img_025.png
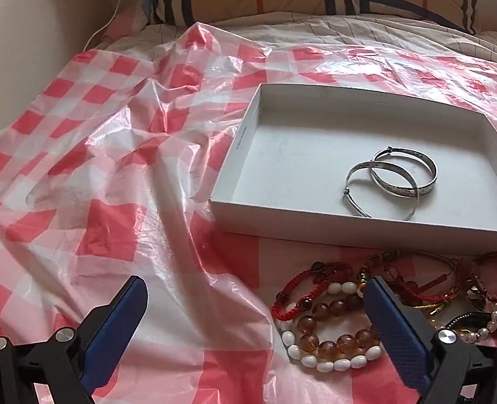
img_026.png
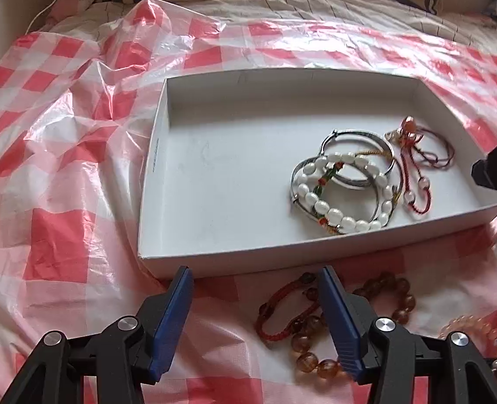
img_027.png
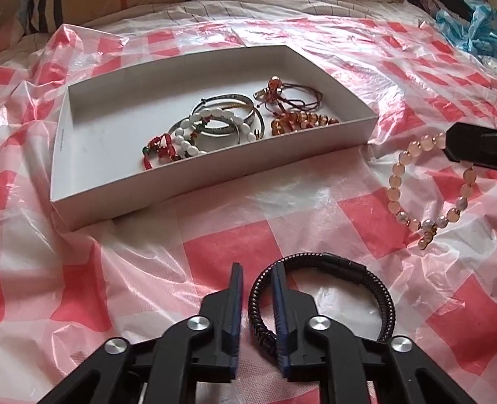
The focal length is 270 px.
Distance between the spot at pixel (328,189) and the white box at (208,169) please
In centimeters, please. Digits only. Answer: 9
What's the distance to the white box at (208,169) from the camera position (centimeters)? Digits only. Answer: 19
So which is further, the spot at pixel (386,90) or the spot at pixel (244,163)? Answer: spot at pixel (386,90)
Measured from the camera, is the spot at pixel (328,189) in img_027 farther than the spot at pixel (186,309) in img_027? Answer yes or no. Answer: yes
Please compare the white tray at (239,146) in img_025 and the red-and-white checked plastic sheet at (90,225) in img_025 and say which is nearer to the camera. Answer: red-and-white checked plastic sheet
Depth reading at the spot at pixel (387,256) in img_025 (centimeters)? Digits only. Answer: 17
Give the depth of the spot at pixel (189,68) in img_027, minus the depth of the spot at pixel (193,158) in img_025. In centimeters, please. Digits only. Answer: 4
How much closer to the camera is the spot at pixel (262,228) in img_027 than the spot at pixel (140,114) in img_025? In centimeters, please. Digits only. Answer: 17
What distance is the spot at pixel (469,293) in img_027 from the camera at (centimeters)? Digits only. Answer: 12
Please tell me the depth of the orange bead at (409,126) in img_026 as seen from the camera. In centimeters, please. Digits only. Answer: 23
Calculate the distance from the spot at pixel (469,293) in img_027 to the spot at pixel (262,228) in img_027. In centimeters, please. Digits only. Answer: 15
